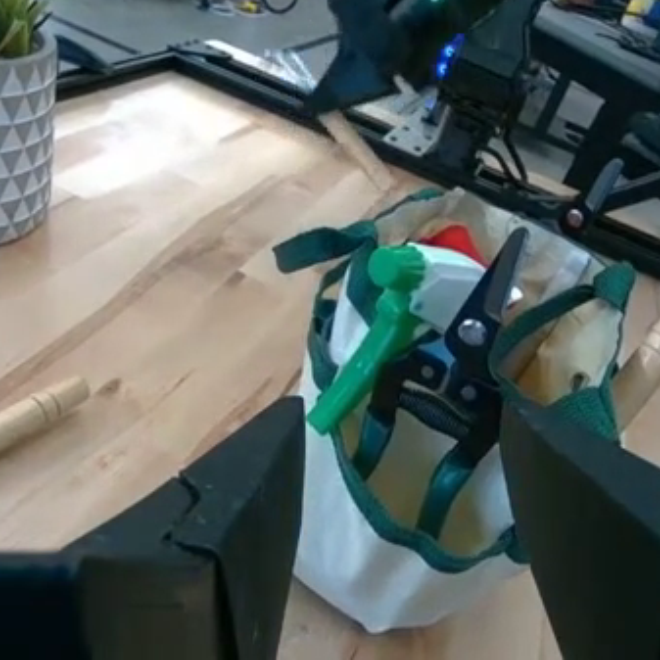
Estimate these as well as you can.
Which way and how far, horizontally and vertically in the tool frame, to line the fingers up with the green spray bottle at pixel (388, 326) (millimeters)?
right: 3 and down: 24
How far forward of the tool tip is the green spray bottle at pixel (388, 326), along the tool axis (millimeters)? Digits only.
110
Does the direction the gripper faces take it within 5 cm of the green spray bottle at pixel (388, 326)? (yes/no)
Yes
